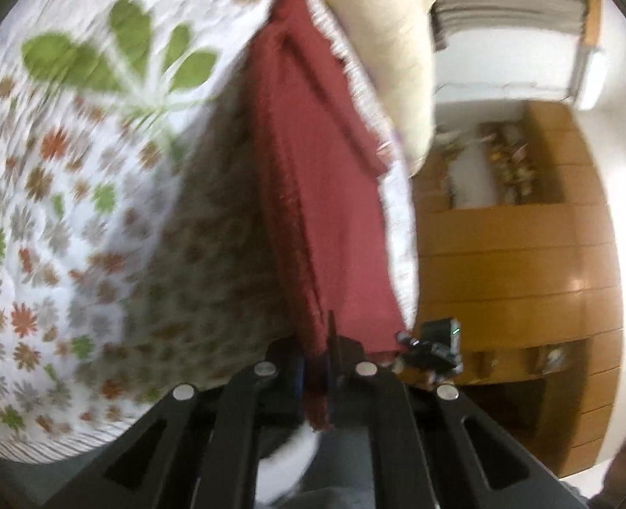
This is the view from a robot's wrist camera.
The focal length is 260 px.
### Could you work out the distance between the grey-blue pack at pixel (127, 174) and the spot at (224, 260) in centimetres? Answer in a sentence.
I don't see any grey-blue pack in this image.

### Distance, the spot at (139, 222) to the wooden cabinet at pixel (518, 274) in centimetres? Tell me briefly.
219.4 cm

### Point to the cream pillow, then give the depth in centimetres.
(394, 60), 61.8 cm

